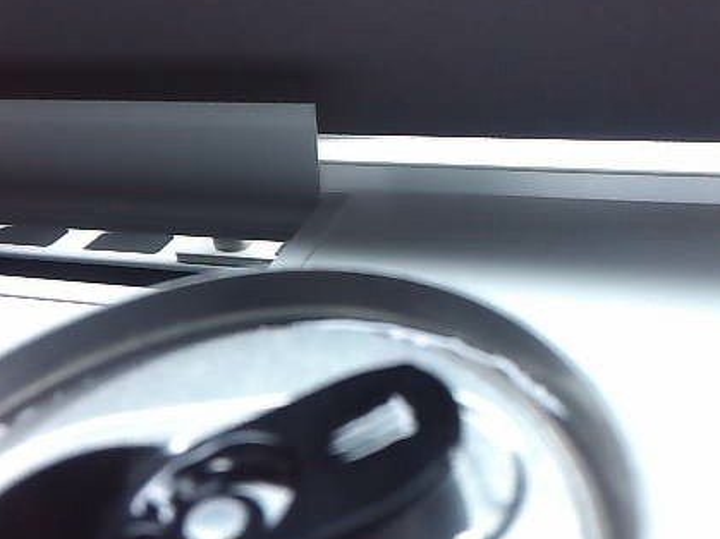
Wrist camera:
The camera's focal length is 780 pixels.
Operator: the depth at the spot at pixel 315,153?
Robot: 402 mm.
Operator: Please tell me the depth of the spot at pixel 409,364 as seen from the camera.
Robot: 302 mm.
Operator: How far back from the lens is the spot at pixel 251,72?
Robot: 421 mm.
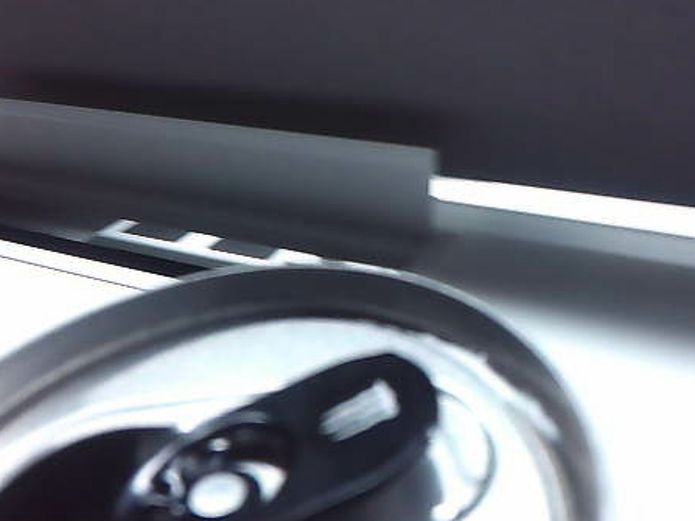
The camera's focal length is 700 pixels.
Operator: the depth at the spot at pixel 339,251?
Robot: 406 mm.
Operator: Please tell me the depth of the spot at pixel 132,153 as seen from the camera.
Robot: 483 mm.
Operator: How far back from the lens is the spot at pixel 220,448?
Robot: 272 mm.
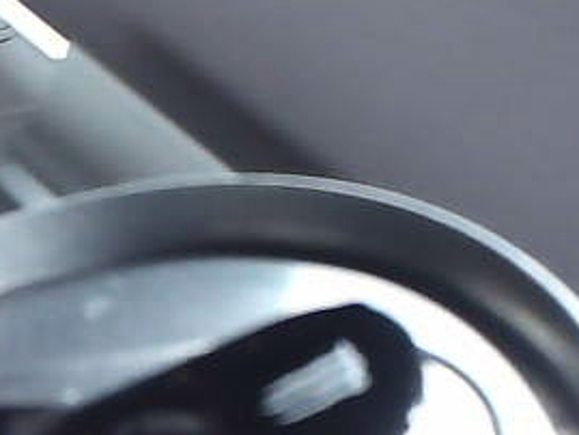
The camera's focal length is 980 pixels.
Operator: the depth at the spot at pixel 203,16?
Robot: 483 mm.
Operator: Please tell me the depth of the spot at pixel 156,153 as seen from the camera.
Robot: 477 mm.
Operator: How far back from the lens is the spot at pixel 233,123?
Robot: 491 mm.
